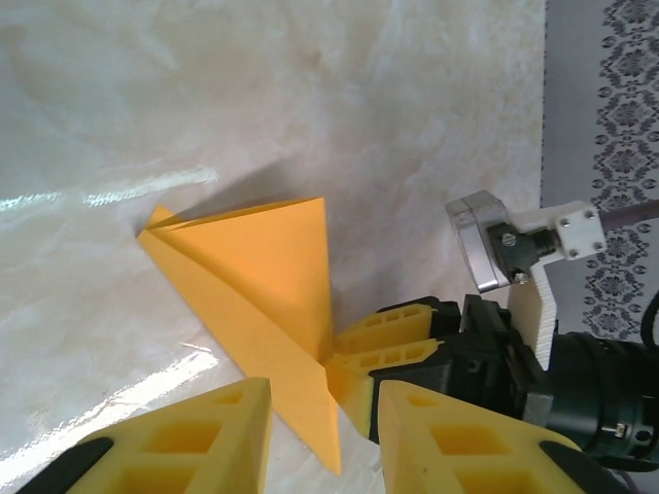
(1) Estimate the camera's range to pixel 88,206.
A) 63 cm
B) 30 cm
C) 15 cm
Solution: C
(2) How do pixel 255,89 and pixel 414,169 compare, which is closer to the camera?
A) pixel 414,169
B) pixel 255,89
Solution: B
(3) From where this photo was taken, how far away is pixel 327,160?
A) 23 cm
B) 37 cm
C) 58 cm
D) 15 cm
Solution: A
